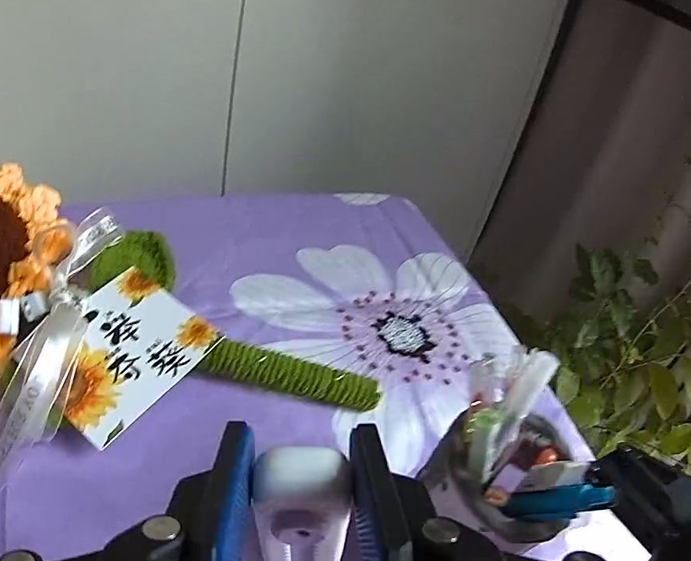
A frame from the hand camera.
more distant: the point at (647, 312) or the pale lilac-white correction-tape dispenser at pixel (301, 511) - the point at (647, 312)
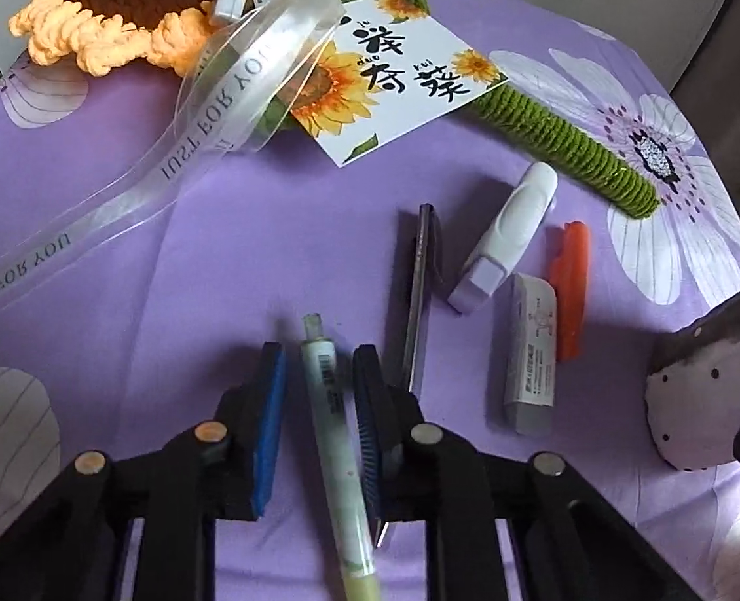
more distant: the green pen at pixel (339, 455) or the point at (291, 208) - the point at (291, 208)
